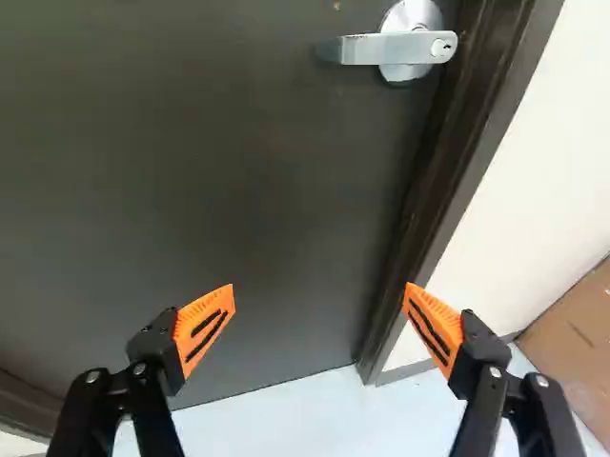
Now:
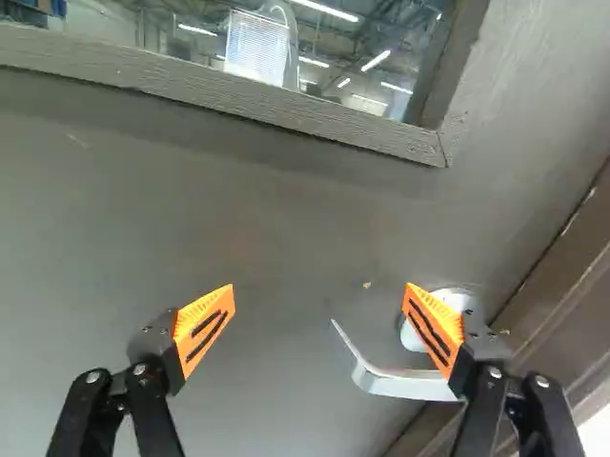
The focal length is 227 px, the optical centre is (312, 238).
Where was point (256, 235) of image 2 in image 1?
out of view
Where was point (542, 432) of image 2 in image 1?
on the gripper
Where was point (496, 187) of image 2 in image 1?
out of view
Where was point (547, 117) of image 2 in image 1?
out of view
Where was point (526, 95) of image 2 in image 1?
out of view
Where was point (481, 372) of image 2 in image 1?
on the gripper
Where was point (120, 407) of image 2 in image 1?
on the gripper
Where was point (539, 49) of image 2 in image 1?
out of view
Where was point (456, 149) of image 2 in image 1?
out of view
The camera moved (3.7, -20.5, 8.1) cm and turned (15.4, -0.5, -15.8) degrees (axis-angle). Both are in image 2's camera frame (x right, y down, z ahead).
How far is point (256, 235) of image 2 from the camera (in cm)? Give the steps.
Same point in image 1: out of view, so can't triangulate
Depth by eye: about 18.0 cm
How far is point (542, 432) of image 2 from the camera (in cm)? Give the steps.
Same point in image 1: it moves with the camera, so can't triangulate
Depth by eye: about 8.0 cm
